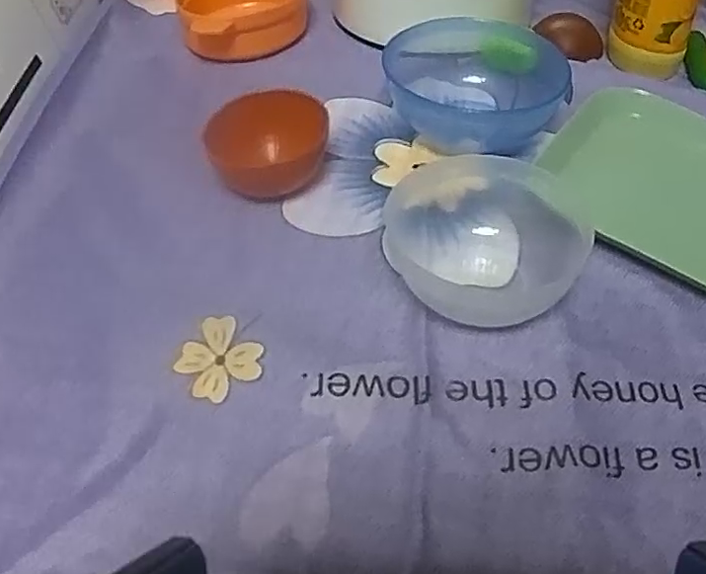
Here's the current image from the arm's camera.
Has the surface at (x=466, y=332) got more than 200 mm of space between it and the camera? Yes.
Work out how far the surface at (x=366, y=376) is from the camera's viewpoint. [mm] 305 mm.
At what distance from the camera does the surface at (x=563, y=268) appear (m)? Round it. 0.34 m.
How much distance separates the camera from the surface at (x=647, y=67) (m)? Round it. 0.46 m.
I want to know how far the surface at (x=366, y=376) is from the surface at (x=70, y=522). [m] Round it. 0.14 m.
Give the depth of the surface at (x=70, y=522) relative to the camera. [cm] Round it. 27 cm.
